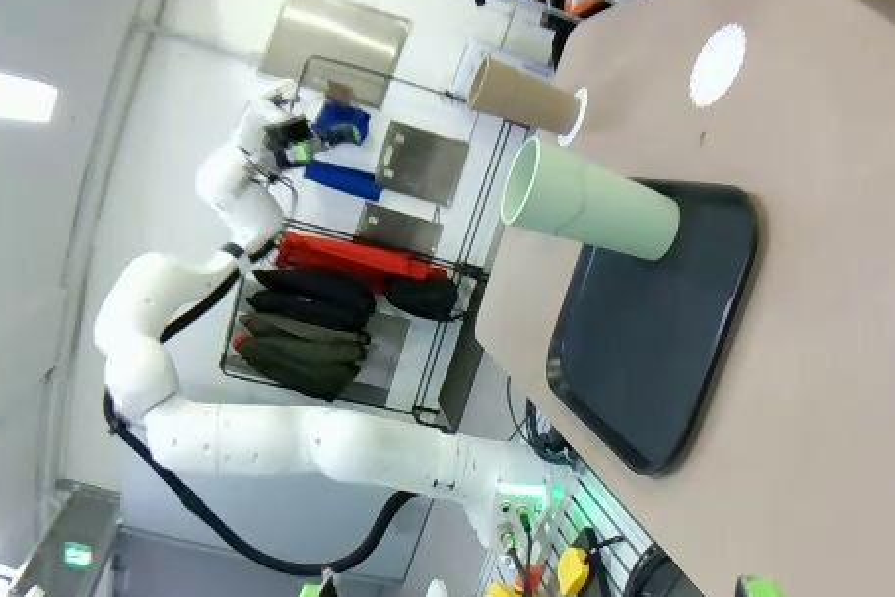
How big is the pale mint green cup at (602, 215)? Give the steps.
True span: about 17.1 cm
Edge pixels: (510, 174), (670, 246)
Span in pixels = sqrt((670 - 510)^2 + (246 - 174)^2) = 175 px
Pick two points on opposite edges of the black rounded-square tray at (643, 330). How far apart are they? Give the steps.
True span: about 26.5 cm
Edge pixels: (603, 440), (695, 184)
Span in pixels = sqrt((695 - 603)^2 + (440 - 184)^2) = 272 px
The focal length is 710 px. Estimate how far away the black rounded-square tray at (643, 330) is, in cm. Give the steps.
Distance from the camera = focal length * true span / span in pixels = 710 * 26.5 / 272 = 69.2 cm
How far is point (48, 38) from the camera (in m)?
2.529
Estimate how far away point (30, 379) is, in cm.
346.6
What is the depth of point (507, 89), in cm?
96.3
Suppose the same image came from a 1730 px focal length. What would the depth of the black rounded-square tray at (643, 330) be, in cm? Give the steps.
Distance from the camera = focal length * true span / span in pixels = 1730 * 26.5 / 272 = 168.5 cm
